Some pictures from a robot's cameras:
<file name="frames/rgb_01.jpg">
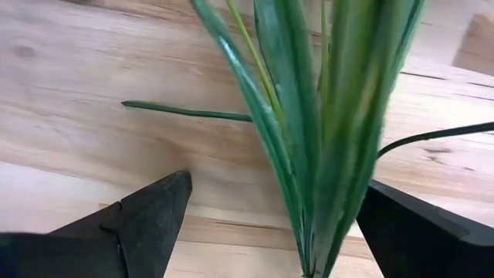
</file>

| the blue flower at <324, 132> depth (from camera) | 91 mm |
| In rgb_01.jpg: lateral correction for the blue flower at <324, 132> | right |
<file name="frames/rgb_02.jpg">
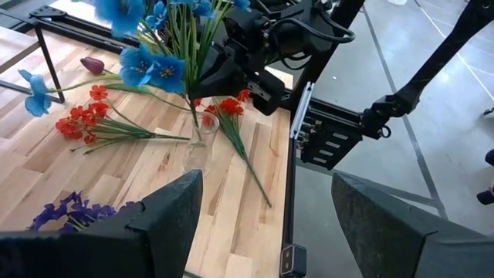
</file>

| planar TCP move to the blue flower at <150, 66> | left 110 mm; up 41 mm |
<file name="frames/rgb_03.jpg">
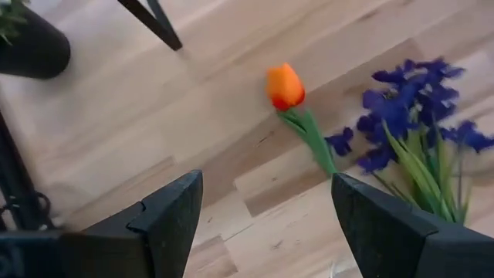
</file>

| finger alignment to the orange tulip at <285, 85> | right 23 mm; up 25 mm |
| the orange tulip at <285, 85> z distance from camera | 234 mm |
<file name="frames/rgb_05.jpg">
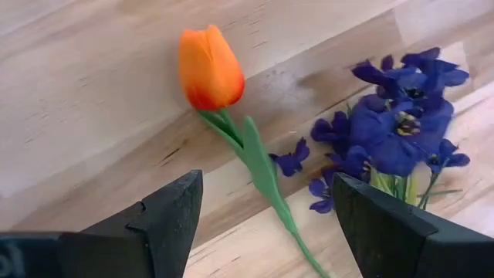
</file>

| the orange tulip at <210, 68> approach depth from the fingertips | 33 mm |
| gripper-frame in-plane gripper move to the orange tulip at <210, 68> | left 29 mm; up 47 mm |
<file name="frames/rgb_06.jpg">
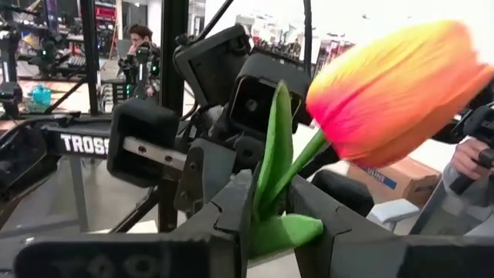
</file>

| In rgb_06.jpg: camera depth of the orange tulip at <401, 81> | 73 mm |
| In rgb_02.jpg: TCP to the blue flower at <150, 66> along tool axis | 165 mm |
